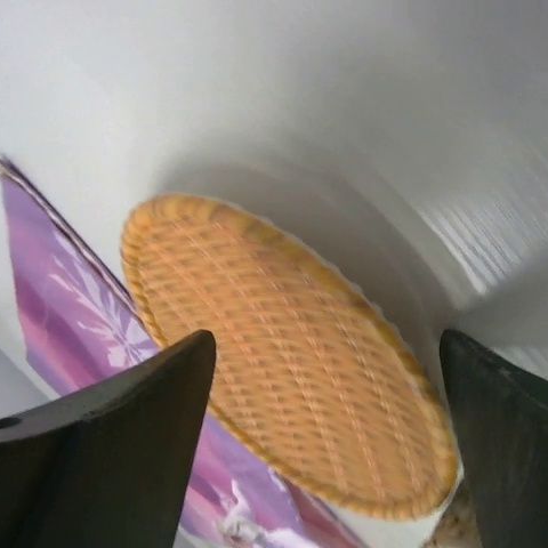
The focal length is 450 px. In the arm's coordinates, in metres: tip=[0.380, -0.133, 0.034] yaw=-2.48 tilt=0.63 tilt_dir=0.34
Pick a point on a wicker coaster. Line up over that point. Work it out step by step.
Wicker coaster: pixel (320, 388)
Going straight down, the gripper lands at: (340, 325)
Gap right in the image ~ -0.014 m
Gap up in the image ~ -0.052 m
Image right, in the arm's axes = (cos(yaw), sin(yaw)) = (cos(-2.48), sin(-2.48)) = (-0.789, -0.614)
Image up, in the arm's axes = (-sin(yaw), cos(yaw)) = (0.614, -0.789)
Move = gap right * image right + gap up * image up = -0.014 * (-0.789, -0.614) + (-0.052) * (0.614, -0.789) = (-0.021, 0.050) m
Target = tip + move = (0.380, -0.133) + (-0.021, 0.050) = (0.359, -0.083) m
Length of the move = sqrt((-0.021)**2 + 0.050**2) = 0.054 m
Lined up before the move (within 0.02 m)? 0.054 >= 0.02, so no
